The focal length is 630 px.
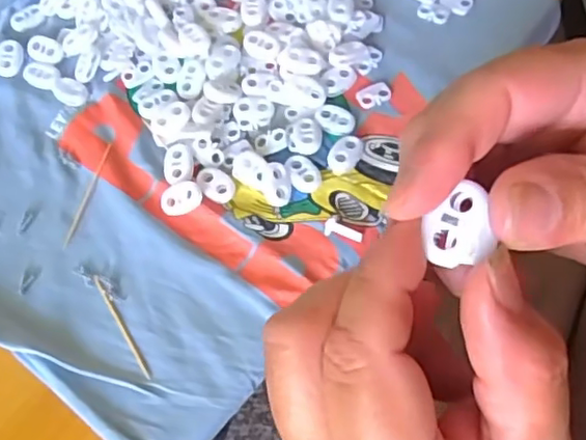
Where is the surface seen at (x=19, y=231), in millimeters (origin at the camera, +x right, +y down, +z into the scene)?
(-142, 6, 324)

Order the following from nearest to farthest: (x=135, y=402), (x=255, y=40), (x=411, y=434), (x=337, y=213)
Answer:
(x=411, y=434) < (x=135, y=402) < (x=337, y=213) < (x=255, y=40)

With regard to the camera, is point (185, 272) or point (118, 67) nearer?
point (185, 272)

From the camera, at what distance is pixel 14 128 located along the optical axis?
35.1 cm

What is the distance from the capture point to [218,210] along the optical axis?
1.044 feet

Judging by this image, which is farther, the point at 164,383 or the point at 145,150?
the point at 145,150

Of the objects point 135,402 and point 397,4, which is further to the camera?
point 397,4

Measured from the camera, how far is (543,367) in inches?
5.73

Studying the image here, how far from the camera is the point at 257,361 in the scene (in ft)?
0.949

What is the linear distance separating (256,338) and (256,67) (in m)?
0.153

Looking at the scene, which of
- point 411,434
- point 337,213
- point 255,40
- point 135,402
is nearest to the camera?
point 411,434

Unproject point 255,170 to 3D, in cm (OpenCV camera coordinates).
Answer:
(-1.9, -2.5, 32.3)

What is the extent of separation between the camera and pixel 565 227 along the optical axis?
154mm

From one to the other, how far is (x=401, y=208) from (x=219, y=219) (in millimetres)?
174

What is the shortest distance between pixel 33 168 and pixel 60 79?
5.6cm

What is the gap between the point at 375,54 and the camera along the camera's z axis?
354mm

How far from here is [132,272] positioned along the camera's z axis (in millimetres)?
311

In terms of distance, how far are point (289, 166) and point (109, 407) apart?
0.144 metres

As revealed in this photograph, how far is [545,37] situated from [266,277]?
21.7 centimetres

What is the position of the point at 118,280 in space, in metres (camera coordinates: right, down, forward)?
(-0.086, 0.030, 0.309)

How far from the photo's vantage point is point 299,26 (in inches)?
14.23

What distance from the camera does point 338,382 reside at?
0.145 m

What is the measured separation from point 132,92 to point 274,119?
0.085 m
